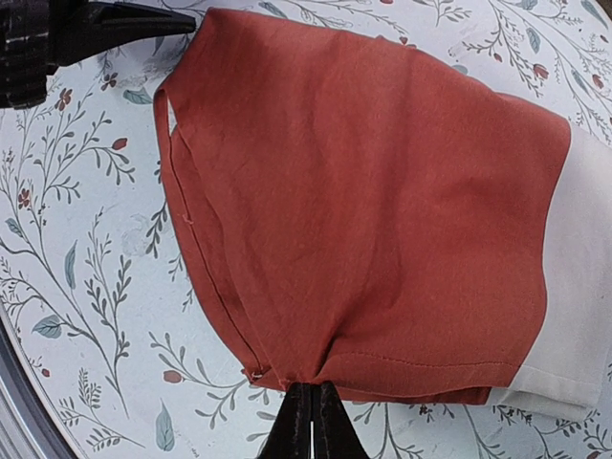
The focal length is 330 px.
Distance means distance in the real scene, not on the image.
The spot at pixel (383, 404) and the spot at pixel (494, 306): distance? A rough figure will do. 7 cm
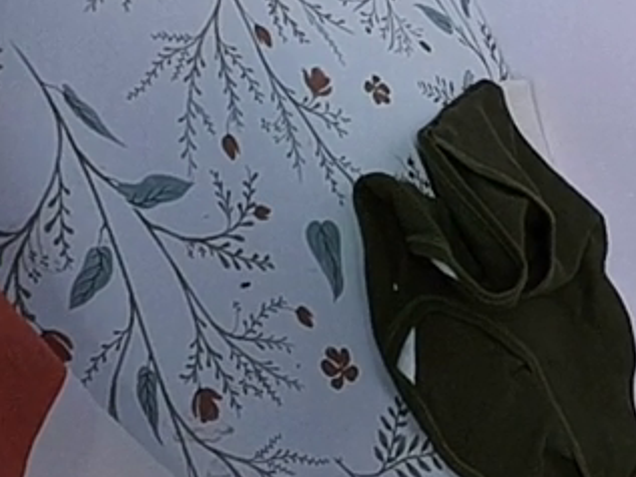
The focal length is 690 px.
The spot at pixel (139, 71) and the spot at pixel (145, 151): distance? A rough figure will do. 3 cm
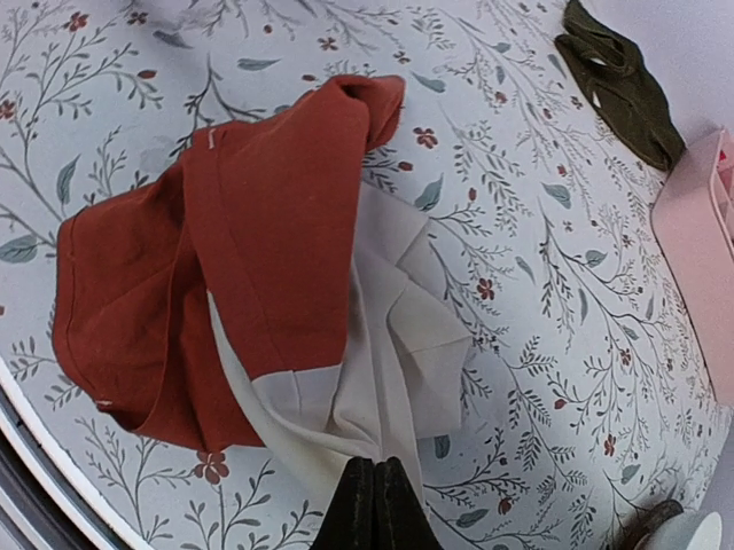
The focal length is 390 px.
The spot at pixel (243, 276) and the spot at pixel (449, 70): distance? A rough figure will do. 23 cm
